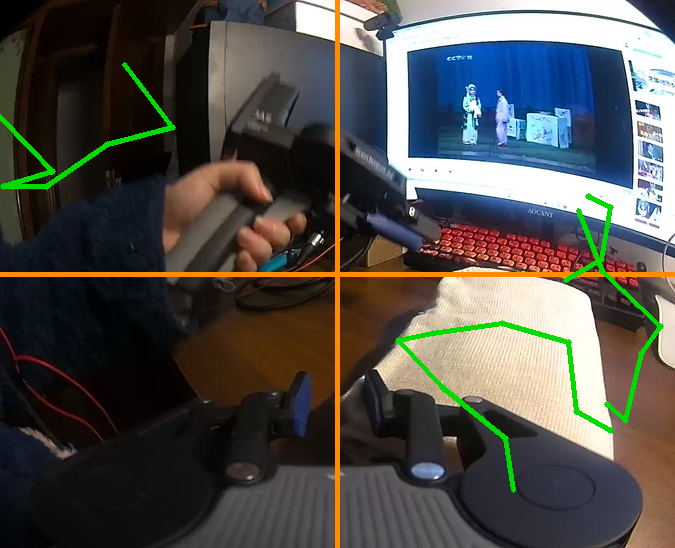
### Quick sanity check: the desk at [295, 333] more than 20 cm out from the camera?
yep

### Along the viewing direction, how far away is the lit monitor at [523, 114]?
34.4 cm or so.

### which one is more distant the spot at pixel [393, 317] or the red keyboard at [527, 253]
The red keyboard at [527, 253] is further.

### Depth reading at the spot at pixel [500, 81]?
About 34.6 cm from the camera.

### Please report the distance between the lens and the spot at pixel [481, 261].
That's 38.8 cm.

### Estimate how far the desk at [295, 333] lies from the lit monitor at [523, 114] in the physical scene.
45.1 cm

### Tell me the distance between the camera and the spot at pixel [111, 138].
Around 119.1 cm.

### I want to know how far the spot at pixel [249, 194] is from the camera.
Roughly 19.6 cm from the viewpoint.

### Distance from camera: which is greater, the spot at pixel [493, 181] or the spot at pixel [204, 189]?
The spot at pixel [493, 181] is deeper.

